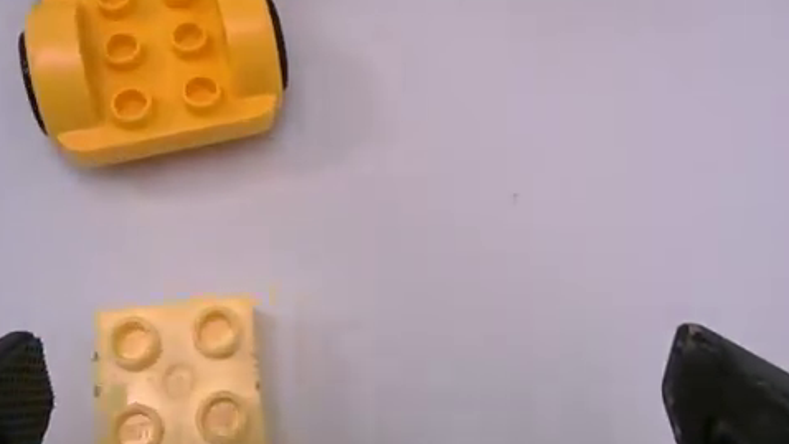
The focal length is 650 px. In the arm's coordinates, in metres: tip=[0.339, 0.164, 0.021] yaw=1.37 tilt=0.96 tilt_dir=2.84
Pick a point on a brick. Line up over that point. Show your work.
Brick: pixel (180, 416)
Going straight down, the gripper lands at: (318, 407)
Offset right in the image ≈ -0.029 m
Offset up in the image ≈ -0.004 m
Image right, in the arm's axes = (cos(yaw), sin(yaw)) = (cos(1.37), sin(1.37)) = (0.199, 0.980)
Image up, in the arm's axes = (-sin(yaw), cos(yaw)) = (-0.980, 0.199)
Move = offset right × image right + offset up × image up = -0.029 × (0.199, 0.980) + (-0.004) × (-0.980, 0.199) = (-0.002, -0.029) m
Goal = tip + move = (0.339, 0.164) + (-0.002, -0.029) = (0.337, 0.135) m
Length of the move = √((-0.002)² + (-0.029)²) = 0.029 m
Lined up already (within 0.02 m)? 0.029 ≥ 0.02, so no
